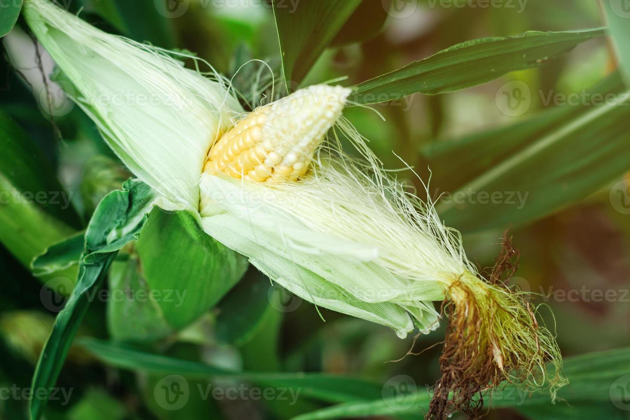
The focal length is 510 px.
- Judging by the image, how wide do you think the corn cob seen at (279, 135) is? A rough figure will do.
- about 4 centimeters
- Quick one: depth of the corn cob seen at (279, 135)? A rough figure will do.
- about 27 centimeters
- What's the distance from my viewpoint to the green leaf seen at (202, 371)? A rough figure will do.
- about 38 centimeters
